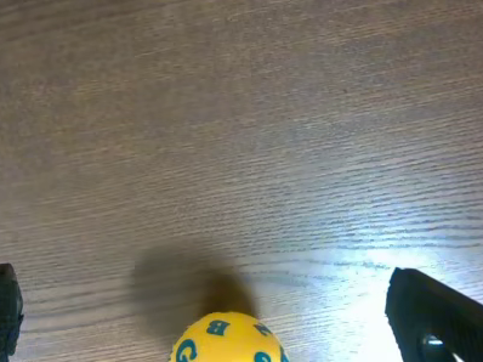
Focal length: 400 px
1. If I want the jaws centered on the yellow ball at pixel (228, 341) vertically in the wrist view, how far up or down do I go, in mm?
97 down
